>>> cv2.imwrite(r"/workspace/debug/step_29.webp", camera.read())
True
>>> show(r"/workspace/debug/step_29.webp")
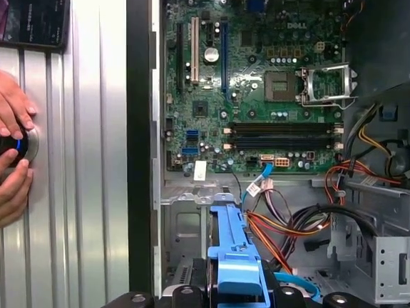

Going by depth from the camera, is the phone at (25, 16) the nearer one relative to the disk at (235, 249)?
no
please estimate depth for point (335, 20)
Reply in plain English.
It's 38.5 cm away.
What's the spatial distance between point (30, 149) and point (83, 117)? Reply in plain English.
It comes to 8.7 cm.
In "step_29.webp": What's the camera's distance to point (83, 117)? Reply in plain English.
42.0 cm.
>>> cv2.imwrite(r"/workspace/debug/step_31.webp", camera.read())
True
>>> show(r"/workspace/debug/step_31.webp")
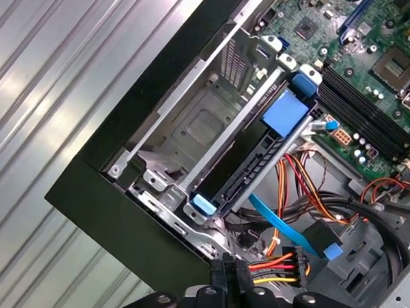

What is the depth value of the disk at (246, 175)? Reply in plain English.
Roughly 19.8 cm from the viewpoint.
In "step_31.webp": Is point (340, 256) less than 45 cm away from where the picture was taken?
yes
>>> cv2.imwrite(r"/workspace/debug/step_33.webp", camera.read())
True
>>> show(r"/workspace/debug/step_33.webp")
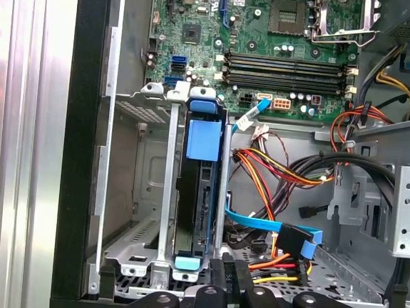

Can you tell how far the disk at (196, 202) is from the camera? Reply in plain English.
Roughly 19.3 cm.
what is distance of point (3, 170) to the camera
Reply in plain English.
35.6 cm, roughly.
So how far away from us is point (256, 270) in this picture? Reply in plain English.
Roughly 16.3 cm.
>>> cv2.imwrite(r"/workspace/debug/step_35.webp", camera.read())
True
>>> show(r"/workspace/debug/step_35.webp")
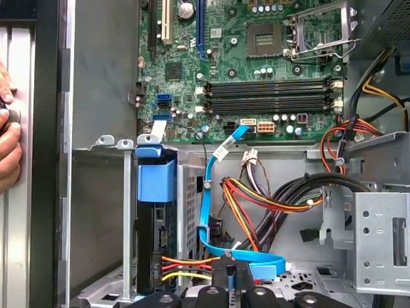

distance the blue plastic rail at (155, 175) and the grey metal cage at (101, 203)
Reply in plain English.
My estimate is 11.2 cm.
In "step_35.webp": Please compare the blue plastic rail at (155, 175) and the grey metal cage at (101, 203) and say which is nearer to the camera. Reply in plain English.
That would be the blue plastic rail.
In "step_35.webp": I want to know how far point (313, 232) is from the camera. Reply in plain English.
Looks like 31.5 cm.
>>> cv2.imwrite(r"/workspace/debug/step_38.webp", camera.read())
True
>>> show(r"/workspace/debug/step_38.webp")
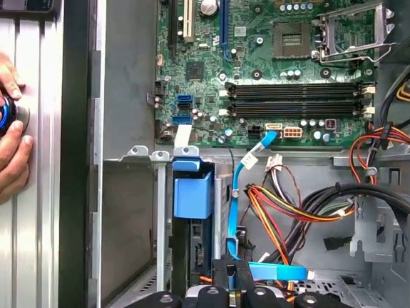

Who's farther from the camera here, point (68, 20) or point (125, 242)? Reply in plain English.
Point (125, 242) sits farther back.
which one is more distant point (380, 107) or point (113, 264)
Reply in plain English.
Point (380, 107) is further away.
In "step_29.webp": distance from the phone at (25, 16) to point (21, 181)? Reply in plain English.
Looks like 23.5 cm.
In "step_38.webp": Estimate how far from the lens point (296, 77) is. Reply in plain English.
That's 31.1 cm.
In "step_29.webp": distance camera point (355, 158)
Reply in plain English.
35.3 cm.
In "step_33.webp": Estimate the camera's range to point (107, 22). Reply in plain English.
Roughly 18.0 cm.
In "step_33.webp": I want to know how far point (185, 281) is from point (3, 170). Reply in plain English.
I'd say 29.9 cm.
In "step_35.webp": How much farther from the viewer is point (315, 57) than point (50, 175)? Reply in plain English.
10.8 cm farther.
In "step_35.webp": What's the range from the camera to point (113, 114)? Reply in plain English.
Roughly 31.2 cm.
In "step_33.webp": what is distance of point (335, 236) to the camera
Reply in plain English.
About 33.2 cm from the camera.
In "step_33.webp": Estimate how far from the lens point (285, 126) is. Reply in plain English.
Roughly 33.7 cm from the viewpoint.
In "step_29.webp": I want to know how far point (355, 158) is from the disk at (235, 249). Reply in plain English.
They're about 27.9 cm apart.
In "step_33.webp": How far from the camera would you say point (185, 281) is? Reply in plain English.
Around 19.0 cm.
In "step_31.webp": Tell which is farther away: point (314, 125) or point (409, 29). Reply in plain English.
Point (409, 29) lies farther out.
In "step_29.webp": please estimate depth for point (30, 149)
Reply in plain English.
I'd estimate 41.2 cm.
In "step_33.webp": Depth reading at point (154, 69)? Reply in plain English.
I'd say 33.4 cm.
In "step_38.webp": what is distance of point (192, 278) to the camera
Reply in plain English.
18.6 cm, roughly.
